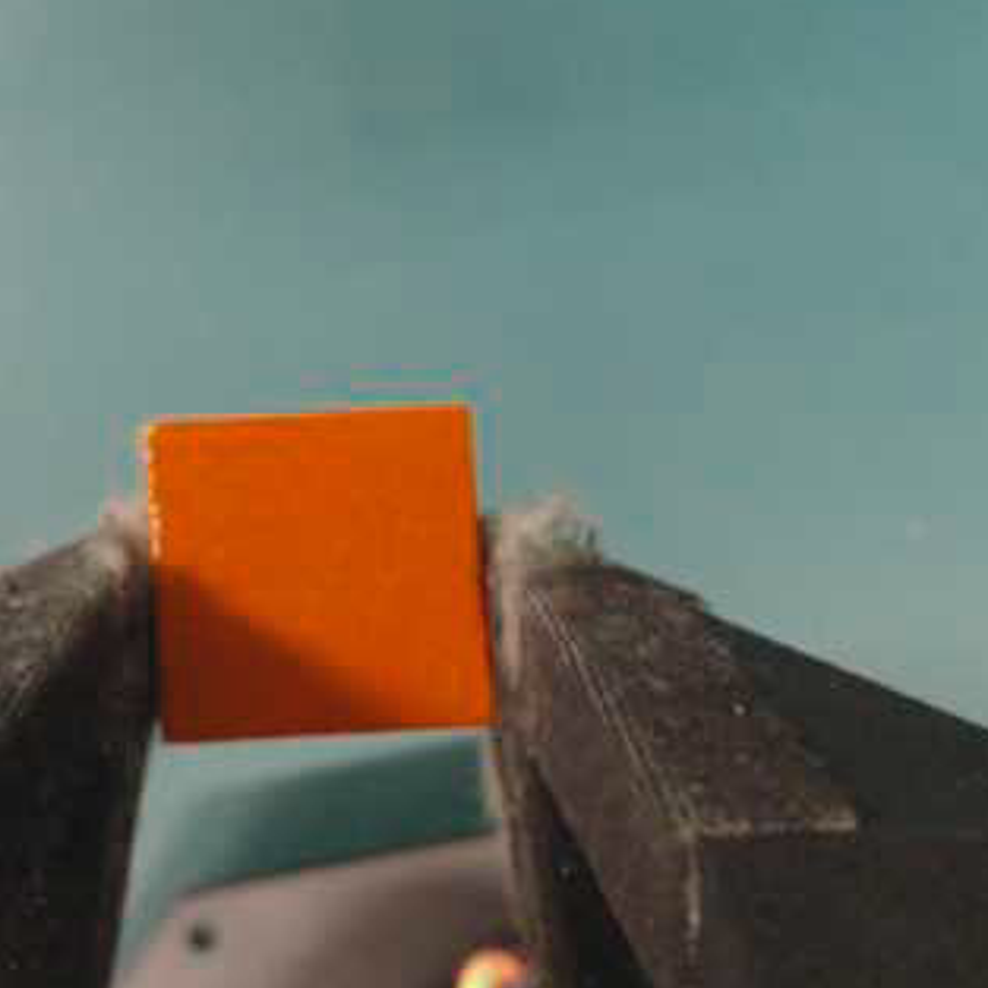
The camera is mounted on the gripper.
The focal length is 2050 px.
Q: In the real world, how wide is the block near (320, 557)?
A: From the image, the width of the block near (320, 557) is estimated at 24mm.
Q: What's the range from the camera to the block near (320, 557)?
A: The distance from the camera to the block near (320, 557) is 157mm.
